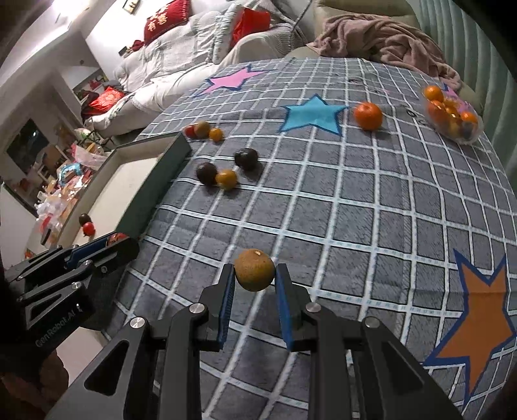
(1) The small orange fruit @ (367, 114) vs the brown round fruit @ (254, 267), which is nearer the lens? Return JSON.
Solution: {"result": "brown round fruit"}
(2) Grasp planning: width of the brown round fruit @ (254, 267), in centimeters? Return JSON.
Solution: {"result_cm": 2.5}
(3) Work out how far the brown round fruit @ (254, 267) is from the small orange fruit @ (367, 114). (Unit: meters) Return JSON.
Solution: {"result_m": 0.224}
